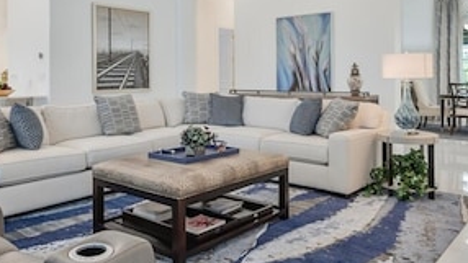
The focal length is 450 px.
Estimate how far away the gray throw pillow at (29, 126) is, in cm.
375.0
